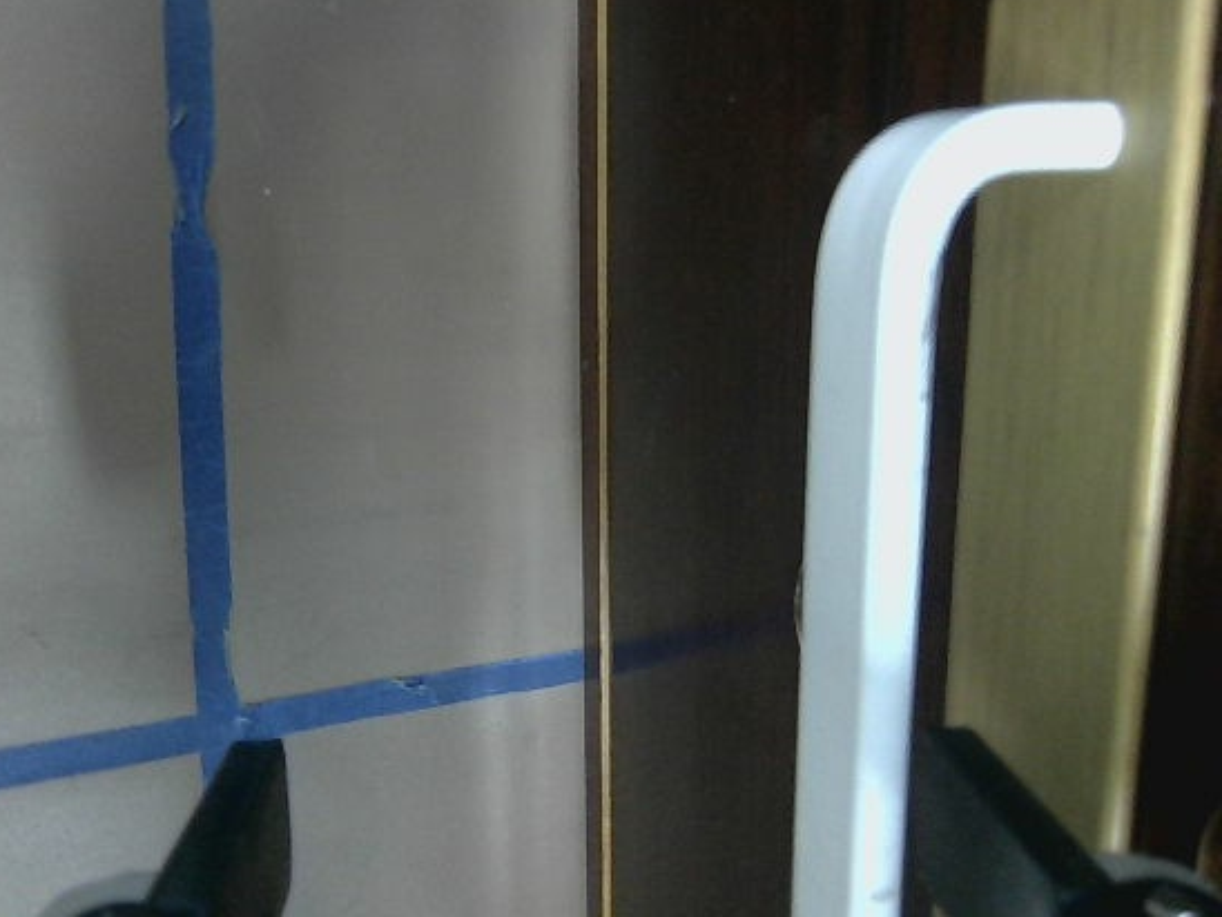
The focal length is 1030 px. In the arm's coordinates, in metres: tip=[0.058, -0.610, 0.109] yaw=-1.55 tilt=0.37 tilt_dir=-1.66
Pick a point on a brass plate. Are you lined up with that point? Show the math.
Brass plate: at (1064, 402)
Spot straight below the gripper: (402, 545)
Gap right in the image ≈ 0.041 m
Gap up in the image ≈ 0.058 m
Image right, in the arm's axes = (cos(yaw), sin(yaw)) = (cos(-1.55), sin(-1.55)) = (0.021, -1.000)
Image up, in the arm's axes = (-sin(yaw), cos(yaw)) = (1.000, 0.021)
Move = gap right × image right + gap up × image up = 0.041 × (0.021, -1.000) + 0.058 × (1.000, 0.021) = (0.059, -0.040) m
New position = tip + move = (0.058, -0.610) + (0.059, -0.040) = (0.117, -0.650) m
Length of the move = √(0.059² + (-0.040)²) = 0.071 m
Lined up (within 0.02 m)? 0.071 ≥ 0.02, so no
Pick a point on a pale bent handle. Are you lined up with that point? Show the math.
Pale bent handle: at (873, 516)
Spot straight below the gripper: (402, 545)
Gap right in the image ≈ 0.018 m
Gap up in the image ≈ 0.046 m
Image right, in the arm's axes = (cos(yaw), sin(yaw)) = (cos(-1.55), sin(-1.55)) = (0.021, -1.000)
Image up, in the arm's axes = (-sin(yaw), cos(yaw)) = (1.000, 0.021)
Move = gap right × image right + gap up × image up = 0.018 × (0.021, -1.000) + 0.046 × (1.000, 0.021) = (0.046, -0.017) m
New position = tip + move = (0.058, -0.610) + (0.046, -0.017) = (0.104, -0.627) m
Length of the move = √(0.046² + (-0.017)²) = 0.049 m
Lined up (within 0.02 m)? 0.049 ≥ 0.02, so no
